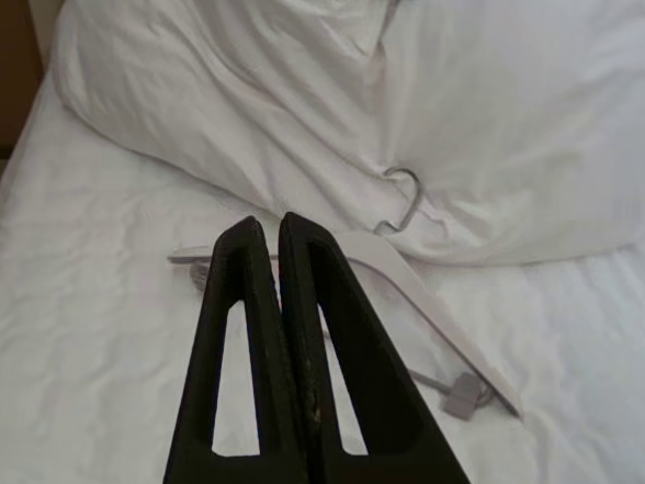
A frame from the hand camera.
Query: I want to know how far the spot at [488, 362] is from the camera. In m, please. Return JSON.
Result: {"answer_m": 0.825}
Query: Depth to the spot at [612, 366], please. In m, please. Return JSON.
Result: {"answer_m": 0.839}
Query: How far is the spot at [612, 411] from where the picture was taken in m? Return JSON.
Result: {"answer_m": 0.794}
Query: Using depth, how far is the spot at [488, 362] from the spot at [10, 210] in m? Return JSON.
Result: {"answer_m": 0.683}
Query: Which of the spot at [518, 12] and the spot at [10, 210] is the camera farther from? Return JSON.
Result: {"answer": "spot at [10, 210]"}
